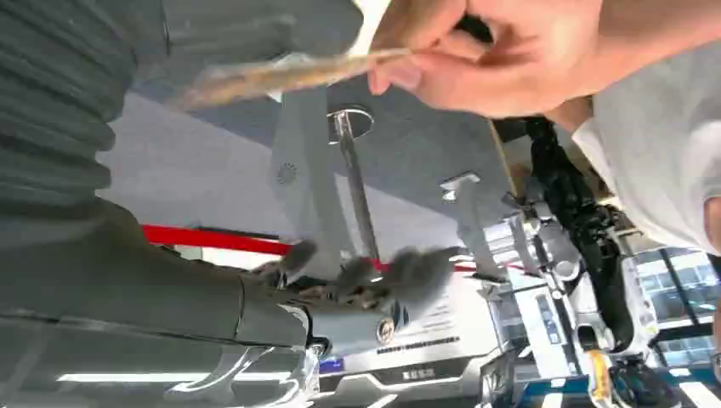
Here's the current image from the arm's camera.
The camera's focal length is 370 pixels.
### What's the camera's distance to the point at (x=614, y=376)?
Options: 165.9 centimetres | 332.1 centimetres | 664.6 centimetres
165.9 centimetres

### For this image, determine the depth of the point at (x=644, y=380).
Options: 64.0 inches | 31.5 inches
64.0 inches

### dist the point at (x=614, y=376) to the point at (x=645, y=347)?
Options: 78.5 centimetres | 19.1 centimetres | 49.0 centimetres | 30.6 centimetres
19.1 centimetres

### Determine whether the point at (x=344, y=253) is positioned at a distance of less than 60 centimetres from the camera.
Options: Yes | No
No

